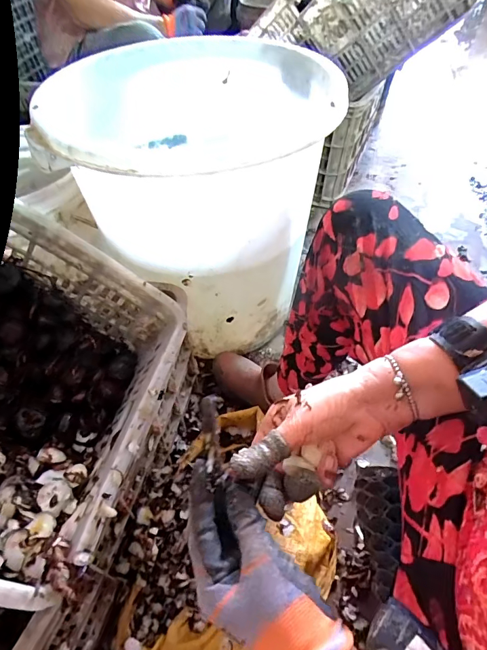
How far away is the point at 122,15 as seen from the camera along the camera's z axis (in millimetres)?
1097

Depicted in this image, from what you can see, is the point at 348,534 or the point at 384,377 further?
the point at 348,534

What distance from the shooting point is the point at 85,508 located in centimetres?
39.5

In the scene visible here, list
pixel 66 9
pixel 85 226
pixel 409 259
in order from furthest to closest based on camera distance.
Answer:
pixel 66 9, pixel 85 226, pixel 409 259

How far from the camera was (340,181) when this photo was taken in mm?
1191

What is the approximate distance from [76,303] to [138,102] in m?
0.466

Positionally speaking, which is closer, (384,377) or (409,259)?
(384,377)

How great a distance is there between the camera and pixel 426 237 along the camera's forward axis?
432 mm

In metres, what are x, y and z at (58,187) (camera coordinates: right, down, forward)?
(-0.322, -0.240, 0.691)

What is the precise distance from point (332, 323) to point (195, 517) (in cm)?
33.7

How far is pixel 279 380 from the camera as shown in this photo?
68.8 cm

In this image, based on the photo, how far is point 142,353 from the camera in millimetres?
615

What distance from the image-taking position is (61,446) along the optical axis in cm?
51.8

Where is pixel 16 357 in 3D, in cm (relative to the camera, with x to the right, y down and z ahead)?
(-31.3, 4.4, 54.6)

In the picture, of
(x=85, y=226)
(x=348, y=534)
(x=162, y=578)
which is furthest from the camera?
(x=85, y=226)

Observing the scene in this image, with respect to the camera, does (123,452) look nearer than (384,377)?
No

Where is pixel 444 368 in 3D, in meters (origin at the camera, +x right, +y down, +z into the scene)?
(0.155, 0.033, 0.305)

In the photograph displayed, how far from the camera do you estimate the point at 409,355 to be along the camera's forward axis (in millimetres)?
321

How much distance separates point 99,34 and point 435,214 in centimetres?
108.9

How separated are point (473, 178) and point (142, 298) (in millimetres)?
1335

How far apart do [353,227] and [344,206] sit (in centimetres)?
3.2

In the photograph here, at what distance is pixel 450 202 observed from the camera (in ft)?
4.167

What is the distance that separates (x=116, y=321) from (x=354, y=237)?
1.199 ft
